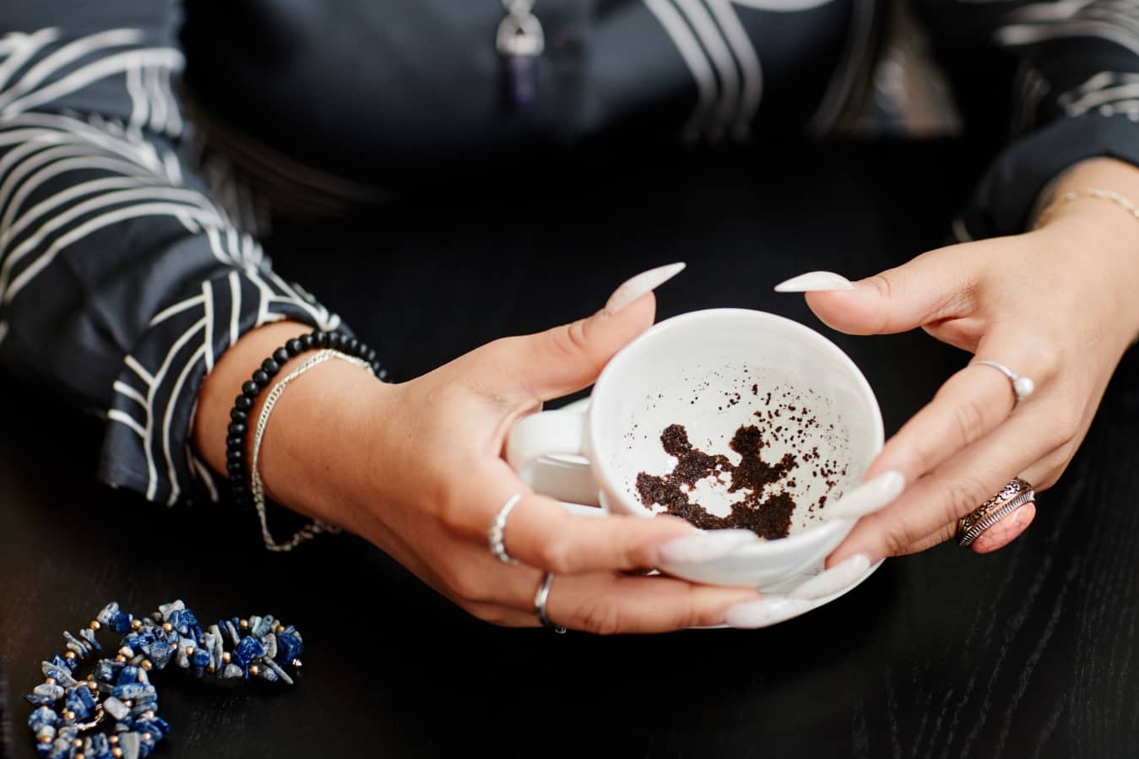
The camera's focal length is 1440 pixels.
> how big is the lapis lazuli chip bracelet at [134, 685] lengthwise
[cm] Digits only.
8.4
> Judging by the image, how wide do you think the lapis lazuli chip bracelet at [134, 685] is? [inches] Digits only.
1.7
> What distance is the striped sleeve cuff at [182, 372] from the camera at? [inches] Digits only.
18.9
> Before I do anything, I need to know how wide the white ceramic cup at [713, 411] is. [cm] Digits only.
8.2
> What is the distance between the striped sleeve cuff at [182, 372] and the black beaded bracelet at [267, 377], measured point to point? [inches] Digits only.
1.3
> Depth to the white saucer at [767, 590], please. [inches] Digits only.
16.5
